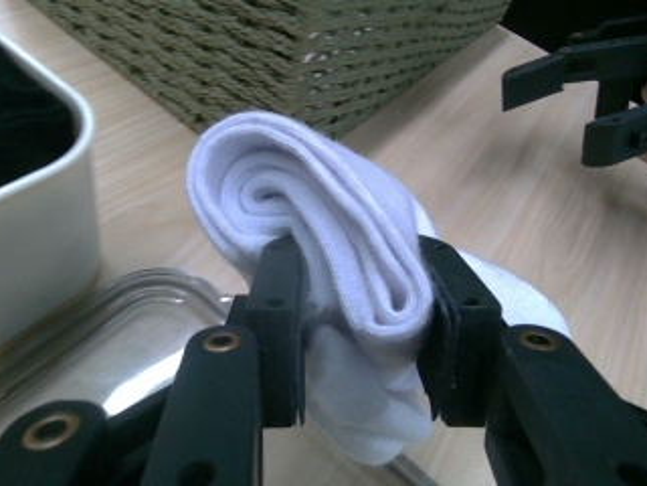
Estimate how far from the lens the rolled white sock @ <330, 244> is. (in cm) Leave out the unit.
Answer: 9.0
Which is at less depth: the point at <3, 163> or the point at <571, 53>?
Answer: point at <3, 163>
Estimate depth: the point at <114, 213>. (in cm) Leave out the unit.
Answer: 20.7
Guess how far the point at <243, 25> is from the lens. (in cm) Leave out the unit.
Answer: 19.1
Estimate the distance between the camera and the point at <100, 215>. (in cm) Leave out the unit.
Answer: 20.4
